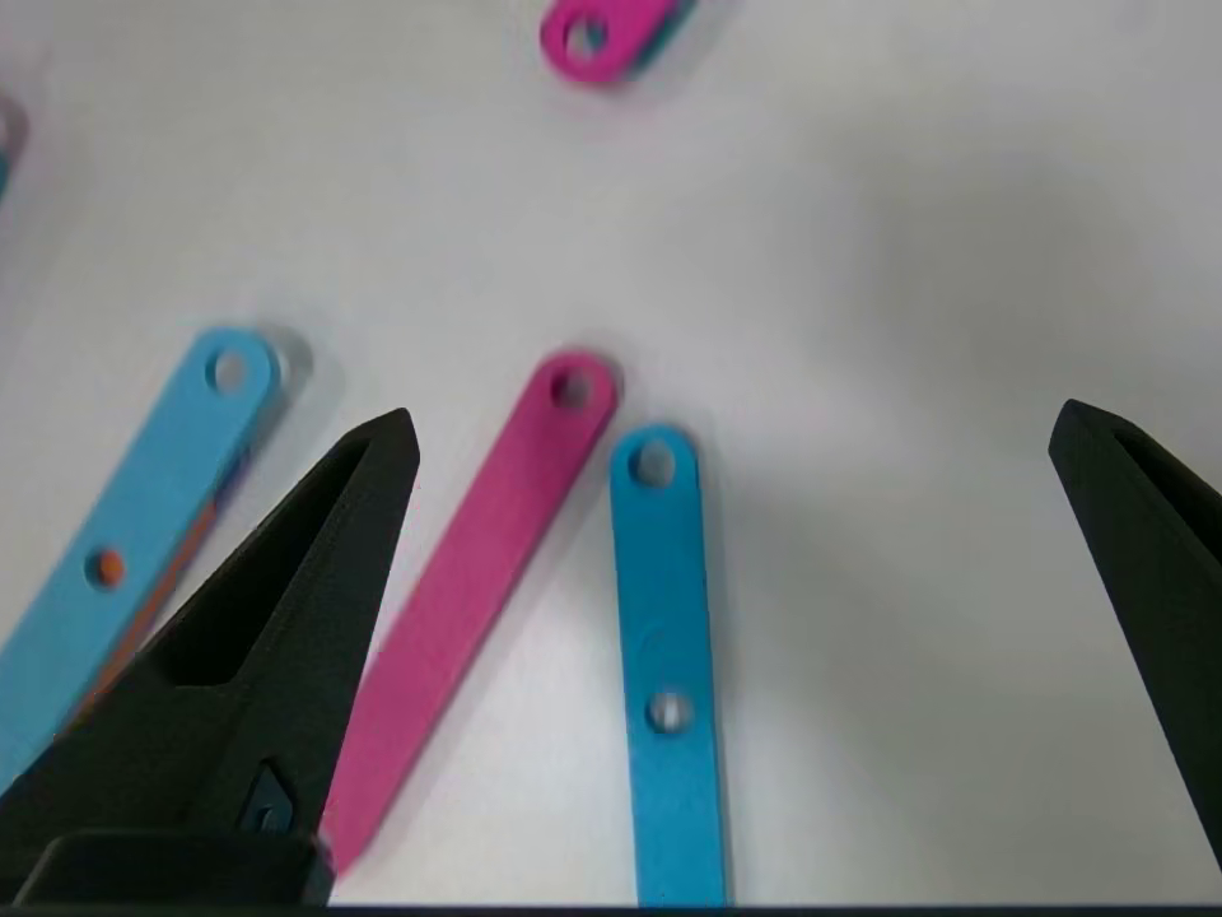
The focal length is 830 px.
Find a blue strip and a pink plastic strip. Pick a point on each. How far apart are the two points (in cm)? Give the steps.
Blue strip: pixel (672, 759), depth ≈ 16.8 cm
Pink plastic strip: pixel (598, 61), depth ≈ 17.0 cm
Difference across the image ≈ 14.4 cm
Depth difference = 17.0 - 16.8 = 0.2 cm
Straight-line distance = √(difference across the image² + depth difference²) = √(14.4² + 0.2²) = 14.4 cm
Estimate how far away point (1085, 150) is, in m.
0.174
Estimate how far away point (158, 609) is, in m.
0.186
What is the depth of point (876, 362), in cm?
17.6
